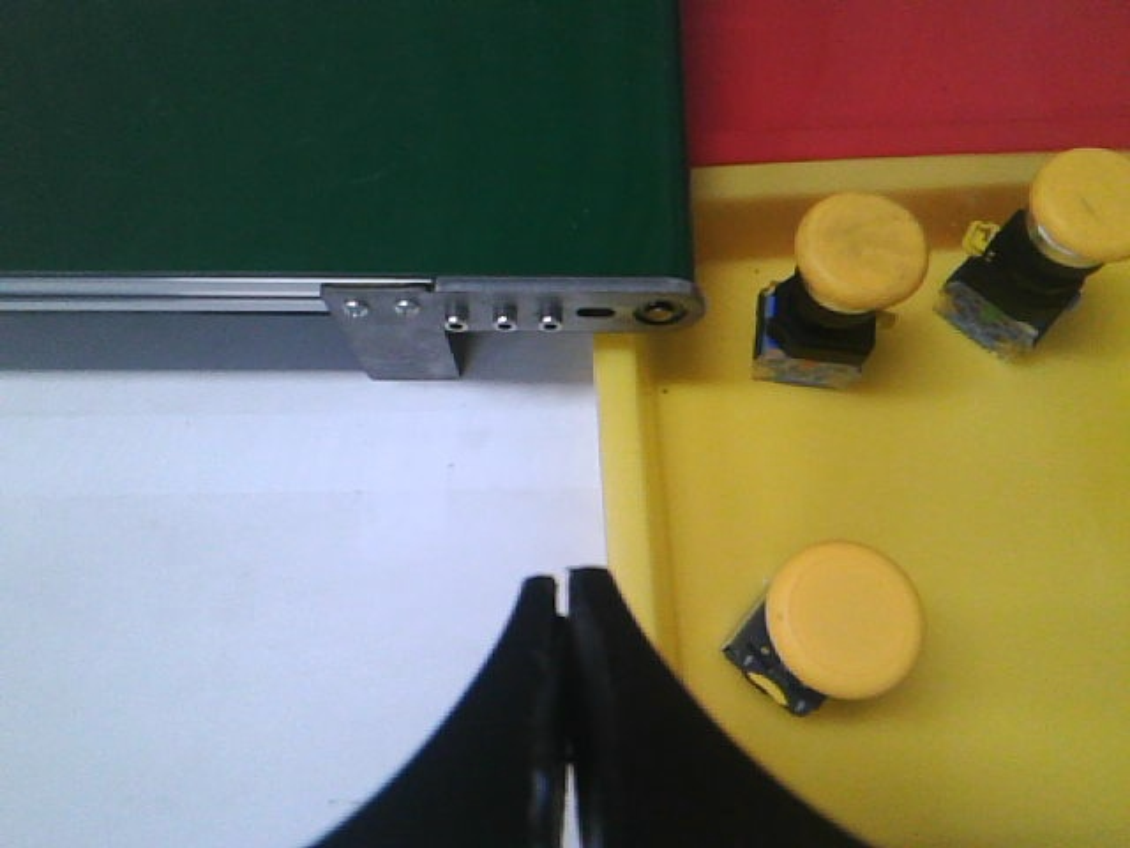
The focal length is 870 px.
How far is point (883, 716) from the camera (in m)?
0.278
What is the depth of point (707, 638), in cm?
28.6
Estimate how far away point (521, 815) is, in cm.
6.4
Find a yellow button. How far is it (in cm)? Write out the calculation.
Position in the image: (841, 605)
Edges: (793, 672), (898, 567)
Size in pixels = √((898 - 793)² + (672 - 567)²) = 148 px
Actual size ≈ 3.8 cm
Depth = focal length · actual size / size in pixels = 870 · 3.8 / 148 = 22.3 cm
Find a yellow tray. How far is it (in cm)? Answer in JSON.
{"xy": [979, 467], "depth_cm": 30.7}
